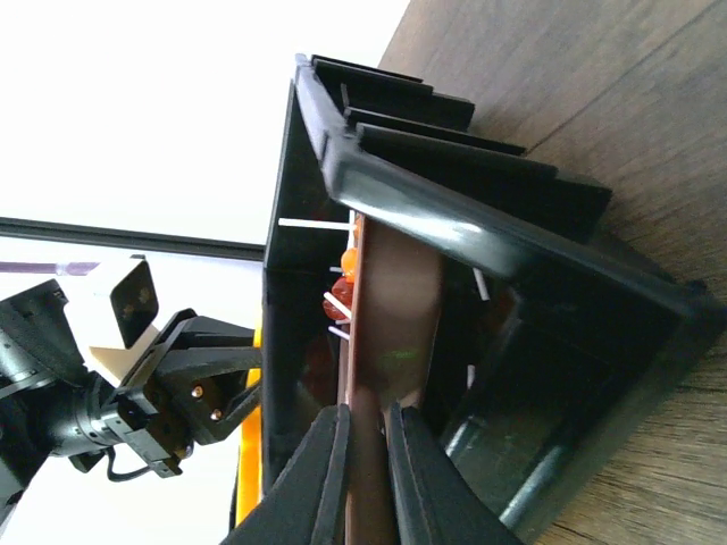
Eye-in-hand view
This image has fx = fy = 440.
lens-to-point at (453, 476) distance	64 mm
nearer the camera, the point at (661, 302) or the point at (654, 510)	the point at (661, 302)
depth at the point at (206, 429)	281 mm
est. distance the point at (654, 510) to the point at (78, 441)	330 mm
